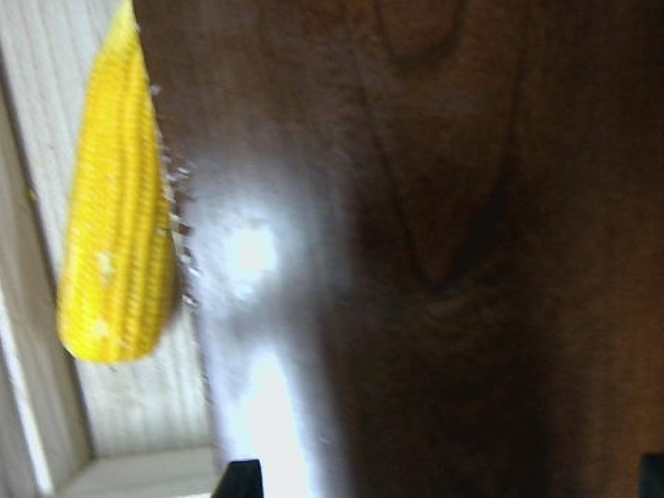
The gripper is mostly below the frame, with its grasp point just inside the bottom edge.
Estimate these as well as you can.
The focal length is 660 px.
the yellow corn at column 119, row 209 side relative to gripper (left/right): left
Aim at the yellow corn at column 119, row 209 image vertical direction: up
